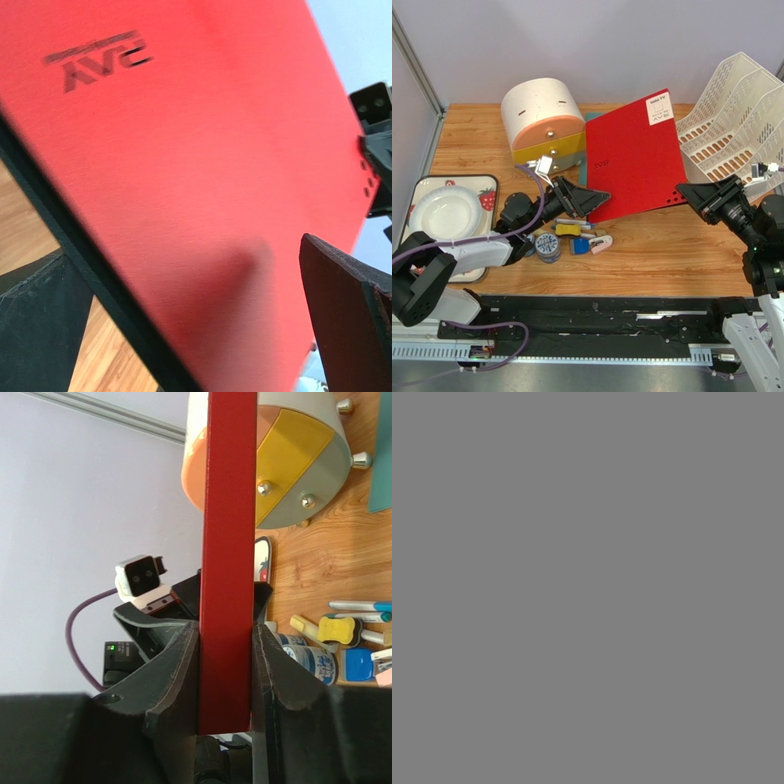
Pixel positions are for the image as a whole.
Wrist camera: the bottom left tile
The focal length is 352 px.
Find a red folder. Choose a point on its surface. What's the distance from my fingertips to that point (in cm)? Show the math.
Where the fingertips would meet: pixel (222, 627), depth ≈ 14.9 cm
Red folder: pixel (228, 514), depth ≈ 13.0 cm
Ahead = object depth − fingertip depth = 13.0 − 14.9 = -1.9 cm
Right of the fingertips ≈ 0.2 cm
Down from the fingertips ≈ -4.4 cm
Total distance = √(ahead² + right² + down²) = √((-1.9)² + 0.2² + (-4.4)²) = 4.8 cm
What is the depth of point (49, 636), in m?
0.82
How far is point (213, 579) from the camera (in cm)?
12.6
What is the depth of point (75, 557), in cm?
85.8
